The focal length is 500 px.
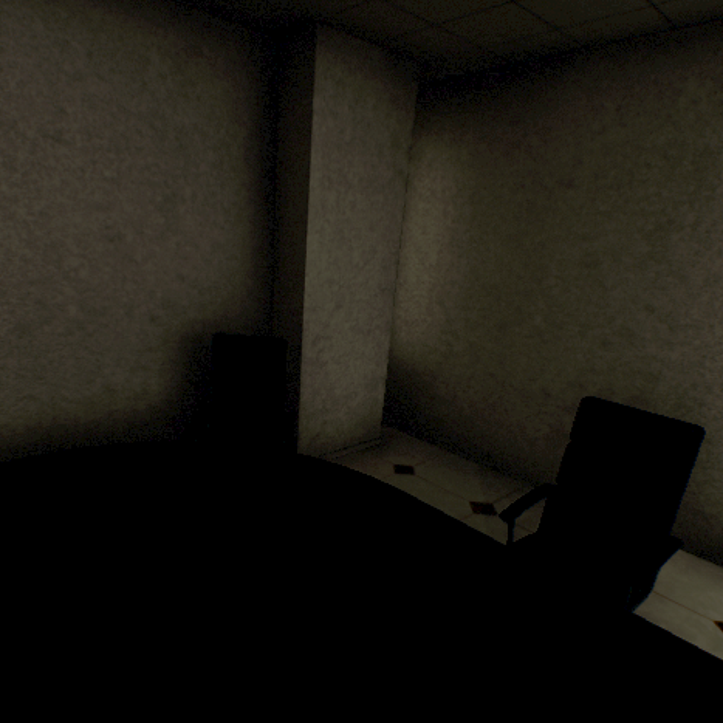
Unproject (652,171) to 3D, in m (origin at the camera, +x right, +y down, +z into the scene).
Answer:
(1.74, -1.12, 3.33)

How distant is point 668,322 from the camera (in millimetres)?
3326

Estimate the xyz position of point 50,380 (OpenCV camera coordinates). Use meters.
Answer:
(-1.89, 0.12, 2.84)

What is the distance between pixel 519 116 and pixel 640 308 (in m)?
1.62

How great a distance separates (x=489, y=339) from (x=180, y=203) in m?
2.55

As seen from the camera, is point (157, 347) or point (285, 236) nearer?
point (157, 347)

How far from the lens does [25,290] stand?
2.67 meters

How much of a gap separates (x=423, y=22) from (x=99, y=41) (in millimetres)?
1829

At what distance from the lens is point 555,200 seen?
375 cm

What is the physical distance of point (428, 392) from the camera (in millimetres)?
4682

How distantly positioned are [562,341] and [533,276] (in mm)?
530

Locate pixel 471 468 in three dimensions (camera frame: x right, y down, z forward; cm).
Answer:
(92, 93, 426)

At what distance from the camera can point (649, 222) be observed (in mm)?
3362

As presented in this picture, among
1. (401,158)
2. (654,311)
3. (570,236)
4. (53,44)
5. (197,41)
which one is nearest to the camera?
(53,44)

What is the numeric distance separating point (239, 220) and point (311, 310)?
80cm

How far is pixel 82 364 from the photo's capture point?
2.96 m

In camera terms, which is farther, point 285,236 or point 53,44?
point 285,236

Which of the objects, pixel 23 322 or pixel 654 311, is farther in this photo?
pixel 654 311

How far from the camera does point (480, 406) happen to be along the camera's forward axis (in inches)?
170

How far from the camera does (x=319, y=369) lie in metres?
3.87

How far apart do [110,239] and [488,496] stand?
316 centimetres

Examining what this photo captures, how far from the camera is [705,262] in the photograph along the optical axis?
318cm

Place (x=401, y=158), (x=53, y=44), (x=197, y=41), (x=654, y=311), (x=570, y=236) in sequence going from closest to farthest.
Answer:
(x=53, y=44), (x=197, y=41), (x=654, y=311), (x=570, y=236), (x=401, y=158)
